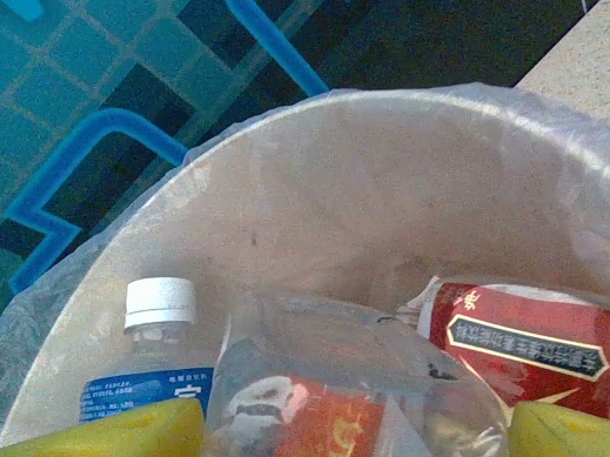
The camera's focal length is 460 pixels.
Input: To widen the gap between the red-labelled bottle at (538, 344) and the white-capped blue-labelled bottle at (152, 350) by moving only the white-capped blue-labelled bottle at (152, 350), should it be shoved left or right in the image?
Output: Left.
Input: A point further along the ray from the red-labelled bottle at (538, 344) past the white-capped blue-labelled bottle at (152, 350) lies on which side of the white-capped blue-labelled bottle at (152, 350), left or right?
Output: Left.
